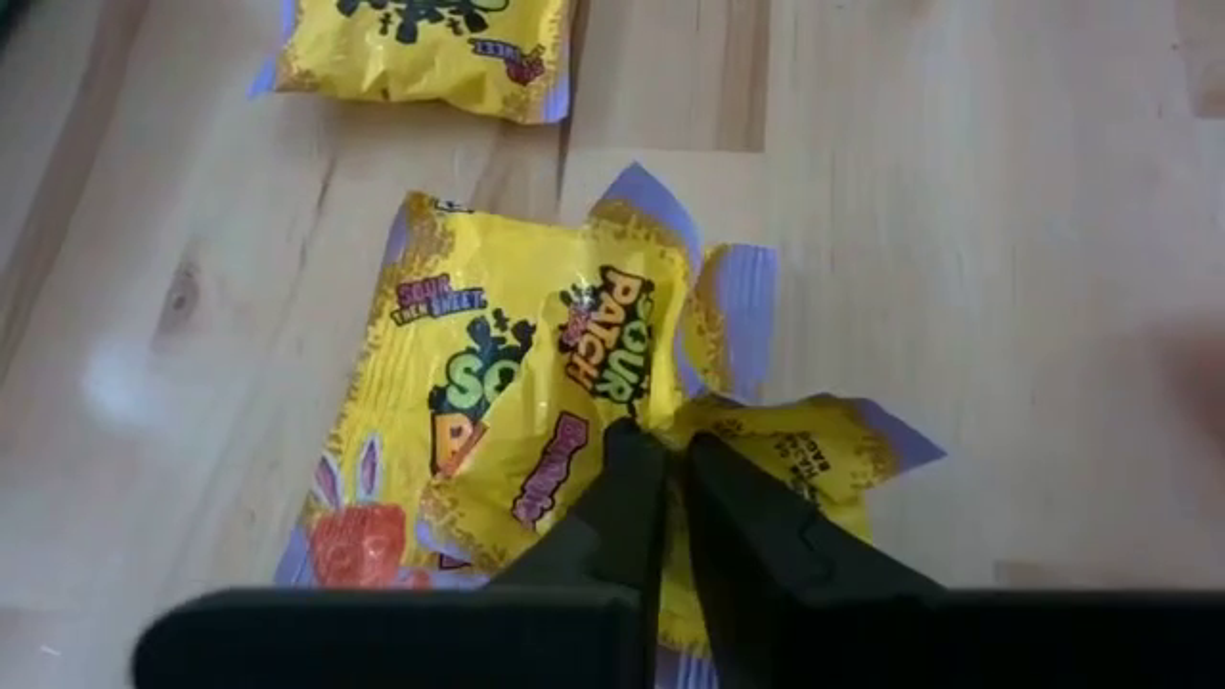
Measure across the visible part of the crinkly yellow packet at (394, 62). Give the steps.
Actual span: about 6.4 cm
Edges: (272, 62), (567, 62)
Apparent span = 567 - 272 = 295 px
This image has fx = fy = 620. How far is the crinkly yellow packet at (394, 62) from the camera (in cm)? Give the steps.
Distance from the camera = focal length * actual span / apparent span = 620 * 6.4 / 295 = 13.5 cm
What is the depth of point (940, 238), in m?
0.127
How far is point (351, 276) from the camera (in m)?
0.136
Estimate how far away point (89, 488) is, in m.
0.129
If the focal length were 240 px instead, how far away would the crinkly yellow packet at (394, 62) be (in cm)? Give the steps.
Distance from the camera = focal length * actual span / apparent span = 240 * 6.4 / 295 = 5.2 cm
